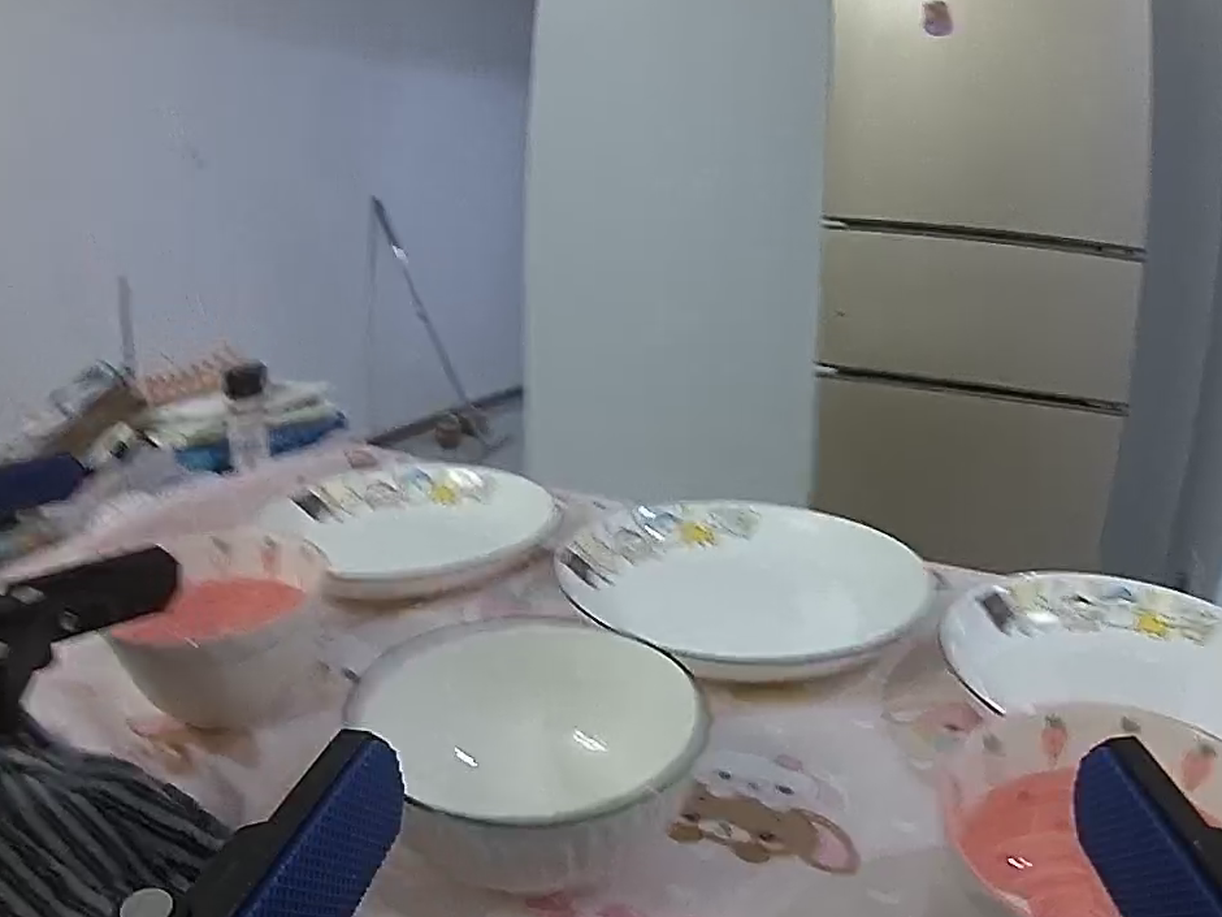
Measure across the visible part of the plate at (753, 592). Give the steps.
True span ≈ 19.3 cm
Edges: (559, 584), (928, 599)
Apparent span = sqrt((928 - 559)^2 + (599 - 584)^2) = 369 px
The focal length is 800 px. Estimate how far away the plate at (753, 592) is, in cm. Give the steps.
Depth = focal length * true span / apparent span = 800 * 19.3 / 369 = 41.8 cm
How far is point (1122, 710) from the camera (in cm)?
25.7
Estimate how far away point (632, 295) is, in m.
1.947
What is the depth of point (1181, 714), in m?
0.353
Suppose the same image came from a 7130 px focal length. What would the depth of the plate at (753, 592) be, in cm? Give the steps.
Depth = focal length * true span / apparent span = 7130 * 19.3 / 369 = 372.9 cm
